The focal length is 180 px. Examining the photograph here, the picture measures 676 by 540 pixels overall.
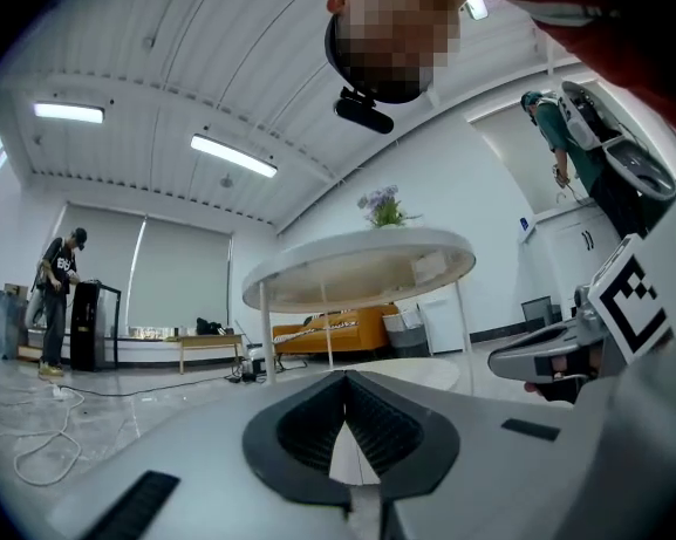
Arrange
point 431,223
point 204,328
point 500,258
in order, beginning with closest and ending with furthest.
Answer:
point 500,258 < point 431,223 < point 204,328

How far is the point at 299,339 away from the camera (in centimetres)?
197.6

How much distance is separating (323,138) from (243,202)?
73.66 inches

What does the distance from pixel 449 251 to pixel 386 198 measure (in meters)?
0.389

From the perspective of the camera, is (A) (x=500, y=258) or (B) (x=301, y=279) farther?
(A) (x=500, y=258)

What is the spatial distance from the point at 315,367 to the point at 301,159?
2660 mm

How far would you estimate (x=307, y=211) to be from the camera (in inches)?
132.23

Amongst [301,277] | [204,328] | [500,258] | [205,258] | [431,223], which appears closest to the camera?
[301,277]

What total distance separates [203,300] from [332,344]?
8.177 ft

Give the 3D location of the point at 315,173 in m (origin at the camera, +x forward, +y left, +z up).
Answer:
(2.543, 0.343, 1.474)

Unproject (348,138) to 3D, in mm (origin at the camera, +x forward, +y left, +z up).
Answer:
(2223, -140, 1874)

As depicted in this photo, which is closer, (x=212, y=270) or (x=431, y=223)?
(x=431, y=223)

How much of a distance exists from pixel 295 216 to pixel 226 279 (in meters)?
1.787

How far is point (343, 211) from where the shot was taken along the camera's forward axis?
2.699 m

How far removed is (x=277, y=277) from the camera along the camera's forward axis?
0.826ft

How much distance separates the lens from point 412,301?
1.758 m

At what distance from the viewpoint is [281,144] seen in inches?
82.59

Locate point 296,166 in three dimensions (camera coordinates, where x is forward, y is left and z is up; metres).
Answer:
(2.557, 0.643, 1.622)

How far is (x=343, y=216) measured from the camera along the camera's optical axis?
2.683 m

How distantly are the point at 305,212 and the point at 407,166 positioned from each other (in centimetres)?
206.4

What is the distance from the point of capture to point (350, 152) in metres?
2.464

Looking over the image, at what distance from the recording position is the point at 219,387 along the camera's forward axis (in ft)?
3.384
